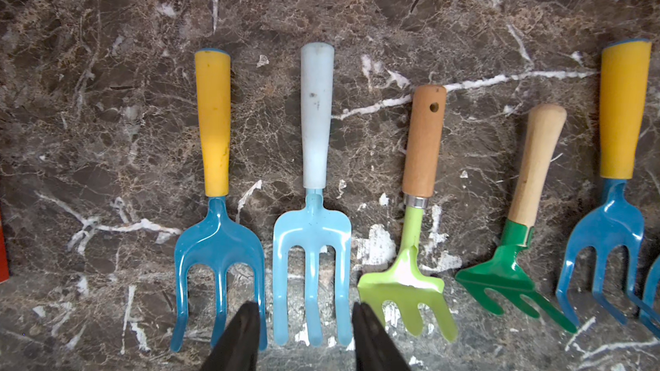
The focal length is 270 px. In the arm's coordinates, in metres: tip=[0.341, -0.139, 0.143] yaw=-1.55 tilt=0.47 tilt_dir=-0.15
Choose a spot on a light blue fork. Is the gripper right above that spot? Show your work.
Light blue fork: at (312, 227)
Going straight down, the gripper lands at: (291, 231)
Gap right in the picture ≈ 0.016 m
Gap up in the picture ≈ 0.003 m
Picture right, in the arm's axes = (cos(yaw), sin(yaw)) = (cos(-1.55), sin(-1.55)) = (0.021, -1.000)
Picture up, in the arm's axes = (-sin(yaw), cos(yaw)) = (1.000, 0.021)
Move = gap right × picture right + gap up × picture up = 0.016 × (0.021, -1.000) + 0.003 × (1.000, 0.021) = (0.003, -0.016) m
New position = tip + move = (0.341, -0.139) + (0.003, -0.016) = (0.344, -0.155) m
Length of the move = √(0.003² + (-0.016)²) = 0.016 m
Lined up (within 0.02 m)? 0.016 < 0.02, so yes
